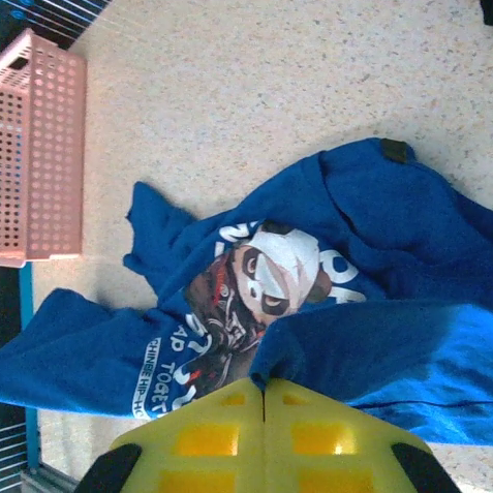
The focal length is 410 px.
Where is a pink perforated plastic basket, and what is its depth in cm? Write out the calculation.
Position in the image: (33, 87)
Edge pixels: (28, 259), (34, 34)
Span in the image = √((34 - 28)² + (259 - 34)²) = 225 px
Actual span ≈ 31.8 cm
Distance from the camera = focal length · actual span / span in the image = 410 · 31.8 / 225 = 57.9 cm
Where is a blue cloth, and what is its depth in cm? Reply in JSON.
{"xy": [352, 226], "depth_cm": 28.9}
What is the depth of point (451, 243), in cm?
25.0
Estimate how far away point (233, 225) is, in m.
0.354
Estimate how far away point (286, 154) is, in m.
0.355
